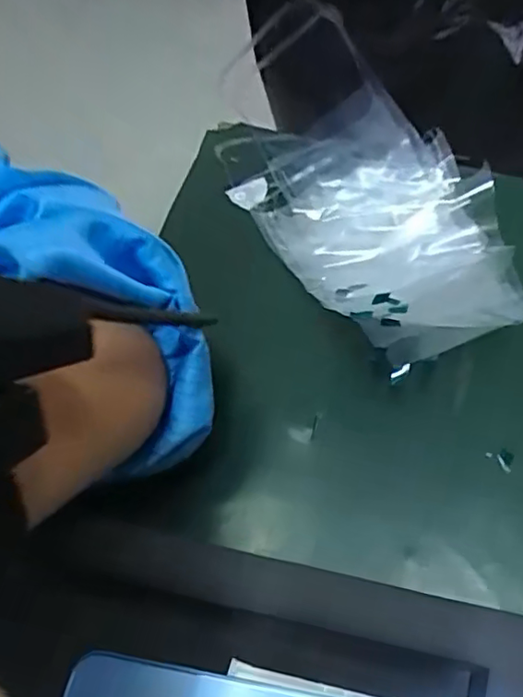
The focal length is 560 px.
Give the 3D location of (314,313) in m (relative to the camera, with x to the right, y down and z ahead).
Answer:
(0.030, -0.011, 0.313)

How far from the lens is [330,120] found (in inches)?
13.97

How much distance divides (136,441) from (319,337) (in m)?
0.124

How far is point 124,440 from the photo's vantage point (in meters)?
0.213

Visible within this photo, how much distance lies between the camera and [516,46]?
52.2 centimetres

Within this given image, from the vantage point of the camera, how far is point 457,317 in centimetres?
28.5

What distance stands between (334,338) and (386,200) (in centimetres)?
9.0

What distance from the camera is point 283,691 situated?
156mm

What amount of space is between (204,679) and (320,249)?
0.241 m

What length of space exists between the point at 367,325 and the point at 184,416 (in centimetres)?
11.4

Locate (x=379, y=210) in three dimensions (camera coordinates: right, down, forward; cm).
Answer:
(6.9, -6.7, 34.3)

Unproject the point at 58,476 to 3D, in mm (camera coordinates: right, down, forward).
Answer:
(-60, 42, 172)

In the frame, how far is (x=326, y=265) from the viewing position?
0.331 meters

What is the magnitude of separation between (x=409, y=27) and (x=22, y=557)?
0.527m

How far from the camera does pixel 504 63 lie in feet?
1.746

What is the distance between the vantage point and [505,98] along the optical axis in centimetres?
53.8

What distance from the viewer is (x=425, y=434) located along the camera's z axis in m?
0.283
